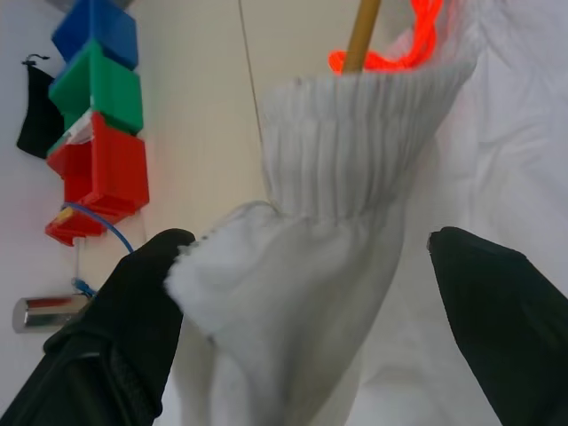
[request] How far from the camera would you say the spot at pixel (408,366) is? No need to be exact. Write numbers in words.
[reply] twenty centimetres
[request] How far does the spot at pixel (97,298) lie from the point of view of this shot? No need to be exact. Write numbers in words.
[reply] seven centimetres
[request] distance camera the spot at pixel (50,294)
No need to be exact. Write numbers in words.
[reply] fifty-two centimetres
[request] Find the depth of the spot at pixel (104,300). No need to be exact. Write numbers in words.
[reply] six centimetres
